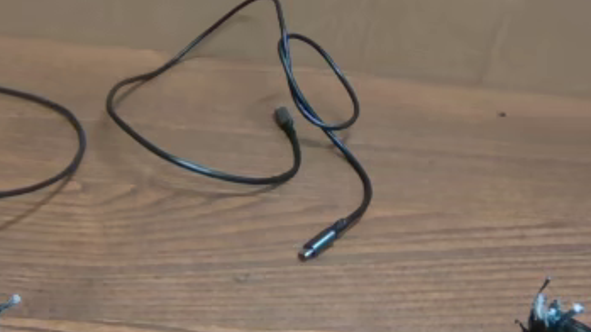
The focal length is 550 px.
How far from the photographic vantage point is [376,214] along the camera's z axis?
16.25 inches

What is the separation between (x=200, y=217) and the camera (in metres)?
0.38

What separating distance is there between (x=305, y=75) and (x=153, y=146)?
0.23 metres

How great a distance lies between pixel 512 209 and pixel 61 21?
48.2cm

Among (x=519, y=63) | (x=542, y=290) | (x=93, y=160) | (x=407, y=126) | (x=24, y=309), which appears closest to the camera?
(x=24, y=309)

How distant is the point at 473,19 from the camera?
2.021 feet

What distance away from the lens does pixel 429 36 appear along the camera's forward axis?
62.2cm

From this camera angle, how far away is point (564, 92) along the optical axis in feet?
2.22

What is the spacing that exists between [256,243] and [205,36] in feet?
1.02

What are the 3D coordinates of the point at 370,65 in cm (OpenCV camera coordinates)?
(8.5, -11.6, 63.4)

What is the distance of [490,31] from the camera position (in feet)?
2.05

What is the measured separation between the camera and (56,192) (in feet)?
1.22

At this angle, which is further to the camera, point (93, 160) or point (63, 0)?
point (63, 0)

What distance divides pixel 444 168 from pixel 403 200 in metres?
0.07

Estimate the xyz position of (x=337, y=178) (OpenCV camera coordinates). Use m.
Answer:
(0.033, 0.010, 0.443)

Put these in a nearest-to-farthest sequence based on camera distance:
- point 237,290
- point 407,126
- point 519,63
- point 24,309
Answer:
point 24,309 → point 237,290 → point 407,126 → point 519,63

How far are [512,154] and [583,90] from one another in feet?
0.75

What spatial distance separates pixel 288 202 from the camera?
40.7 centimetres

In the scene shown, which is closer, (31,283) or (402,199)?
(31,283)

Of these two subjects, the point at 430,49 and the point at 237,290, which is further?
the point at 430,49

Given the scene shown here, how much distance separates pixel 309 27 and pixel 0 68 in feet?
1.04

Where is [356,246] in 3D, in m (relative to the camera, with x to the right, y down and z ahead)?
(0.041, 0.054, 0.378)

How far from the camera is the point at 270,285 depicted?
0.34 meters
